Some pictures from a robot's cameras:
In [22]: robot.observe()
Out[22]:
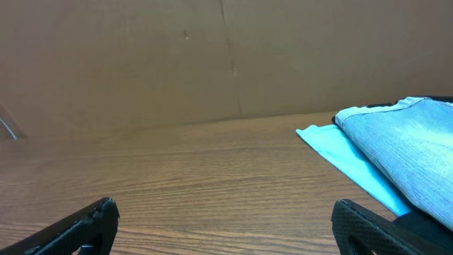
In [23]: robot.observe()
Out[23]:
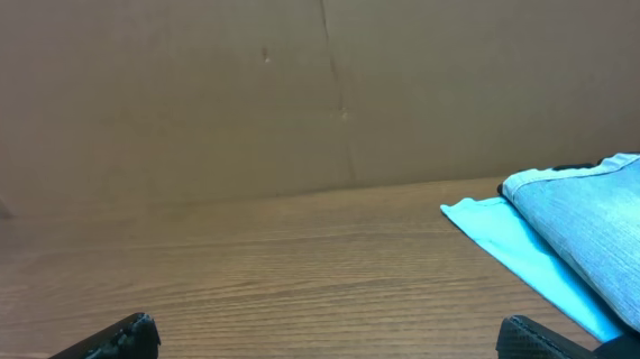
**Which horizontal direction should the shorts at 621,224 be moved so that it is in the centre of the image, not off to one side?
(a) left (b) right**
a

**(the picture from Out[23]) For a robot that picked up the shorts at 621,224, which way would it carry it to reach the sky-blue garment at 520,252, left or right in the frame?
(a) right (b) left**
b

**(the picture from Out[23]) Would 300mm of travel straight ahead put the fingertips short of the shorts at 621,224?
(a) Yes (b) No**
b

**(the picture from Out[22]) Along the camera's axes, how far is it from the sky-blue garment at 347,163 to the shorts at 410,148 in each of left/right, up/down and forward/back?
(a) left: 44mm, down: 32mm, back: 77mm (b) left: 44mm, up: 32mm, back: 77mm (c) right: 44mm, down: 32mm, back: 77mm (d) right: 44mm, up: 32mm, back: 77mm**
d

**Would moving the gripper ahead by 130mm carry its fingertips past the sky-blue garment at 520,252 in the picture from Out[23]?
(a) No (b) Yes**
a

